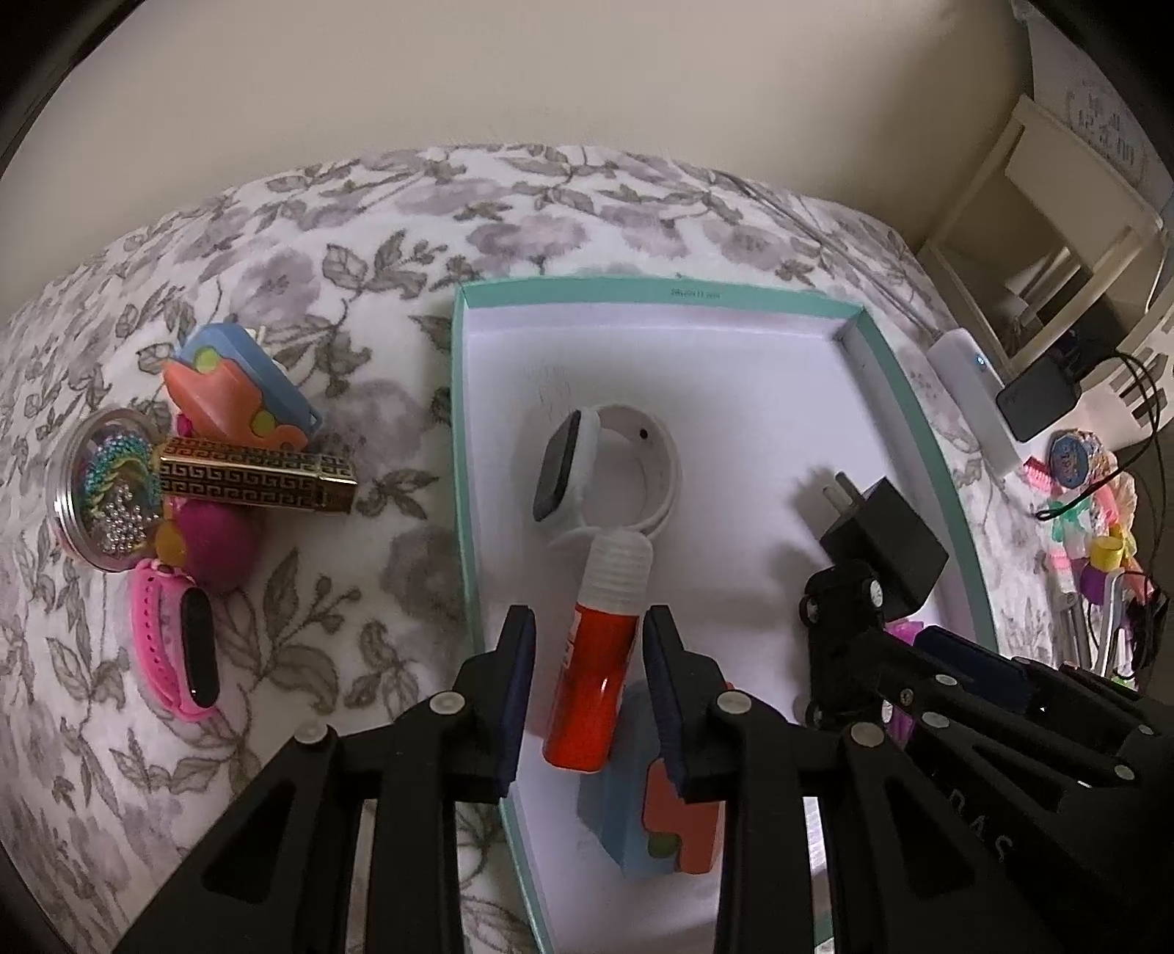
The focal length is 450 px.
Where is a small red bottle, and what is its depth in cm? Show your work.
Position in the image: (609, 604)
Edge pixels: (567, 642), (629, 658)
Size in the image = sqrt((629 - 567)^2 + (658 - 642)^2) = 64 px
Real size ≈ 1.9 cm
Distance from the camera = focal length * real size / size in the image = 450 * 1.9 / 64 = 13.4 cm
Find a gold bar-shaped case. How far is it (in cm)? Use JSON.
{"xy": [202, 481], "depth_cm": 11.6}
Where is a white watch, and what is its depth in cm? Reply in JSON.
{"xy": [569, 461], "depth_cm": 14.3}
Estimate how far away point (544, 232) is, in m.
0.239
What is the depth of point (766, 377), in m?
0.215
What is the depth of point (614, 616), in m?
0.125
